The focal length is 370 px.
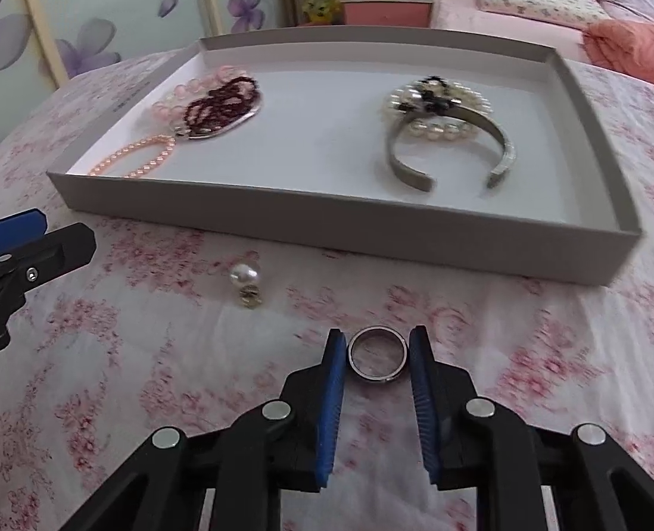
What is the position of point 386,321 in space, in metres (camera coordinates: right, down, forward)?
(0.022, 0.021, 0.135)

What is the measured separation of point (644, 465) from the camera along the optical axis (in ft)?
0.259

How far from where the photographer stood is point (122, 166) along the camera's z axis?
0.753 feet

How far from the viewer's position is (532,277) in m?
0.135

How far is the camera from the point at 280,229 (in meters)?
0.155

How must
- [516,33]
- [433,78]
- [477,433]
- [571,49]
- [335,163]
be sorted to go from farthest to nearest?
[516,33] > [571,49] > [433,78] > [335,163] > [477,433]

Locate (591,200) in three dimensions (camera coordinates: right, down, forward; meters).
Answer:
(0.130, -0.031, 0.145)

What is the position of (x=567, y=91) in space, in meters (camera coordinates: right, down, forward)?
(0.157, -0.116, 0.185)

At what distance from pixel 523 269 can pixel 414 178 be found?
6.8 centimetres

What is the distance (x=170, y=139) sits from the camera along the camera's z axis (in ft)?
0.761

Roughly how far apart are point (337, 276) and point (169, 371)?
0.080 metres

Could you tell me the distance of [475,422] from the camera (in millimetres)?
70

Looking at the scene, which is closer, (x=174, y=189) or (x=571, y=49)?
(x=174, y=189)

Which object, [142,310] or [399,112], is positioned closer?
[142,310]

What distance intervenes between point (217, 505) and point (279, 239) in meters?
0.121

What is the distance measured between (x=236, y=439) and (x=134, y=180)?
0.136 metres

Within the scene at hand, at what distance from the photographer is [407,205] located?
0.396ft

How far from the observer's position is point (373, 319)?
0.137 meters

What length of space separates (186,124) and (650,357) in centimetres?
30.1

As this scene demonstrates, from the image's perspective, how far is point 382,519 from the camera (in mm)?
93

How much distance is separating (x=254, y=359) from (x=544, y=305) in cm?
11.5

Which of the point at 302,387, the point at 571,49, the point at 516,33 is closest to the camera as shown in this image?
the point at 302,387

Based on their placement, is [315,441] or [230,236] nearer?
[315,441]
